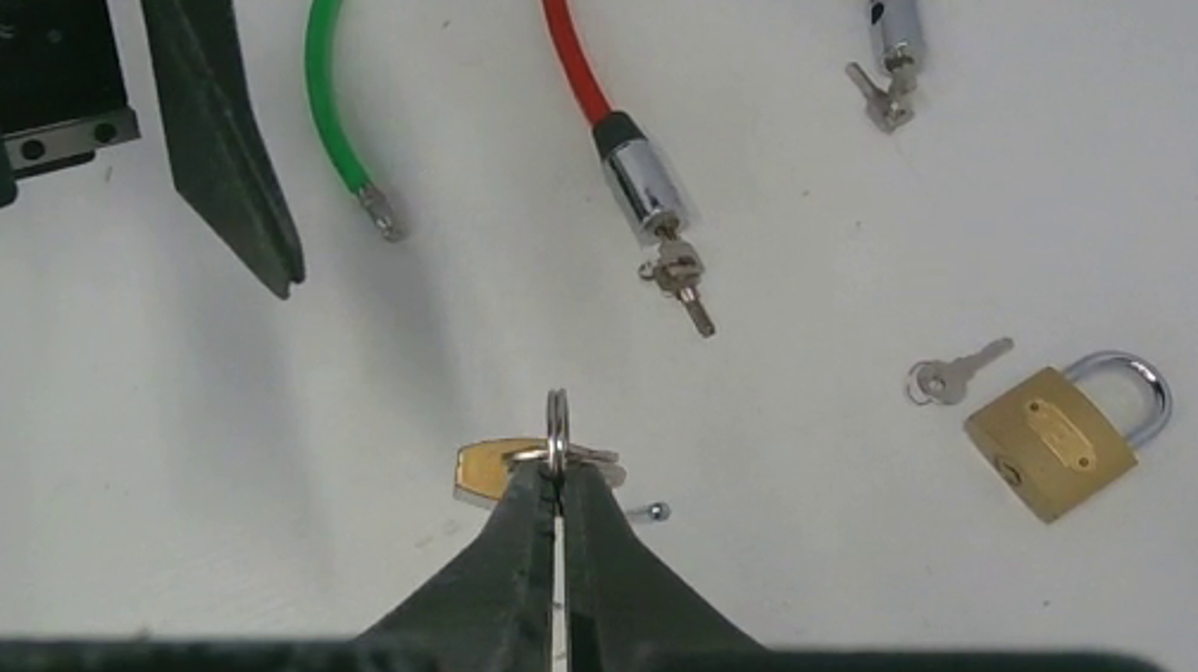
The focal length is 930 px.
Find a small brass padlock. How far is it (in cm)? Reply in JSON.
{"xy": [1046, 437], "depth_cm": 34.3}
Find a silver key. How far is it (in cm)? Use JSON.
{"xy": [934, 380], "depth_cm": 37.4}
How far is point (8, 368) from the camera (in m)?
0.43
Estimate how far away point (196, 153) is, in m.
0.24
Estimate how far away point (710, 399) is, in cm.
38.2
